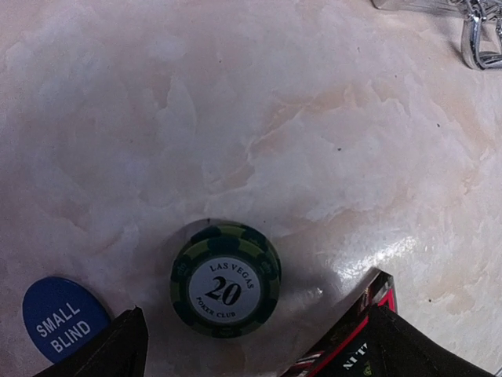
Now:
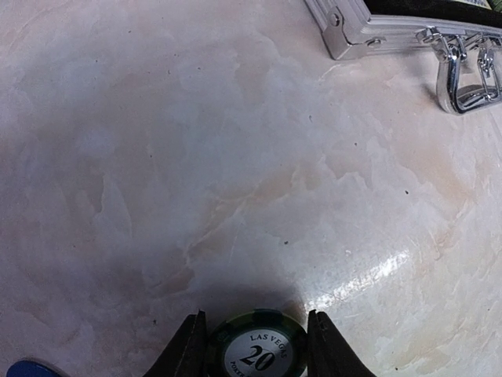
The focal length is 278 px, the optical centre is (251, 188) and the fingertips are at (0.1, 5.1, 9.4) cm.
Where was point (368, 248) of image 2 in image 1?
[408, 167]
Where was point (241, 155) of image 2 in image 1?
[301, 70]
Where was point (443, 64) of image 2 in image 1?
[467, 22]
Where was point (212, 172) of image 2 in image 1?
[276, 80]
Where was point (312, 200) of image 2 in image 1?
[361, 116]
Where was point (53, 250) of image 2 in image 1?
[107, 147]
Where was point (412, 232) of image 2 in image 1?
[444, 161]
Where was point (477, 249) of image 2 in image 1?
[497, 195]
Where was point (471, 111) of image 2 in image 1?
[491, 71]
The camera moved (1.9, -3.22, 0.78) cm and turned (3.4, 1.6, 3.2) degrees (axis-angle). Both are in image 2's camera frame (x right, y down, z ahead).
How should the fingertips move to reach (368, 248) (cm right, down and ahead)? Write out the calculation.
Match in image 1: (408, 167)
Lens distortion: too large to triangulate
Depth ≈ 11.0 cm
Right of the camera ≈ 5.0 cm
Down from the camera ≈ 2.5 cm
From the fingertips = (right, down, depth) − fingertips = (5.0, 2.5, 11.0) − (0.1, 5.1, 9.4) = (4.9, -2.6, 1.6) cm
If I closed now, would that point be between the fingertips? no
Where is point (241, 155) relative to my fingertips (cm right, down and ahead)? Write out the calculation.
Match in image 1: (301, 70)
Lens distortion: too large to triangulate
Depth ≈ 10.4 cm
Right of the camera = (x − centre x) × depth ÷ focal length = (241 − 251) × 10.4 ÷ 278 = -0.4 cm
Down from the camera = (y − centre y) × depth ÷ focal length = (155 − 188) × 10.4 ÷ 278 = -1.2 cm
From the fingertips = (right, down, depth) − fingertips = (-0.4, -1.2, 10.4) − (0.1, 5.1, 9.4) = (-0.5, -6.3, 1.0) cm
If I closed now, would that point be between the fingertips? no
